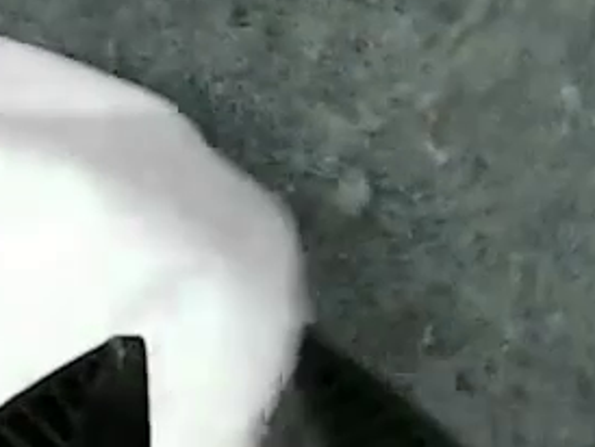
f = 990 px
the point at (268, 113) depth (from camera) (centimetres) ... 24.0
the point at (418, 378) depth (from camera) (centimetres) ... 25.2
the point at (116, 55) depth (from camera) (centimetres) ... 23.5
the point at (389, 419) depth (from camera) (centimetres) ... 12.0
